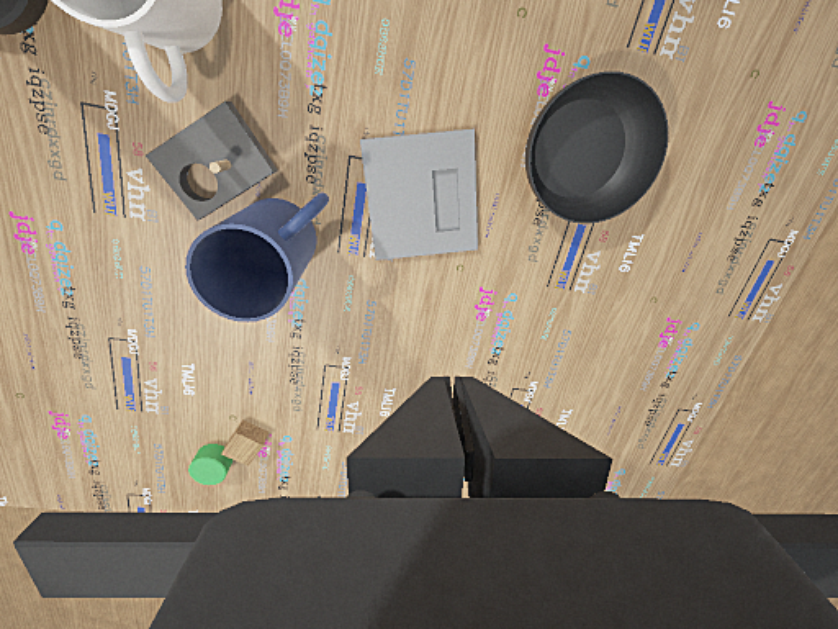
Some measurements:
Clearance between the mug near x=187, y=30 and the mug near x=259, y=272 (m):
0.082 meters
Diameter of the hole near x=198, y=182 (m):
0.030 meters
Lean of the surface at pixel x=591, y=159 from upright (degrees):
90°
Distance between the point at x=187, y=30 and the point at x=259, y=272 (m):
0.182 meters
